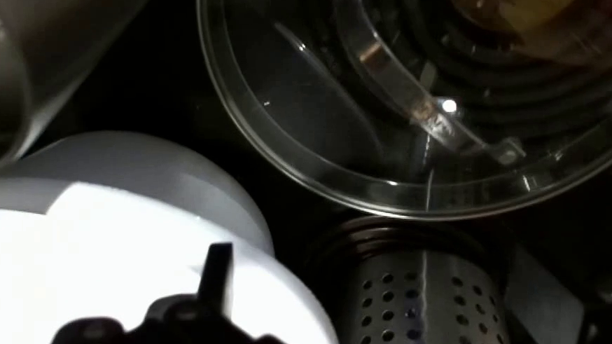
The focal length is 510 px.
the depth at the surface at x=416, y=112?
Somewhere near 320 mm.
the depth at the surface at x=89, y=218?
Somewhere near 227 mm.
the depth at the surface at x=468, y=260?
Somewhere near 370 mm.
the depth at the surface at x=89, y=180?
Somewhere near 231 mm.
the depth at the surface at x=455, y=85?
Somewhere near 305 mm.
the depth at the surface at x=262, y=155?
Somewhere near 359 mm.
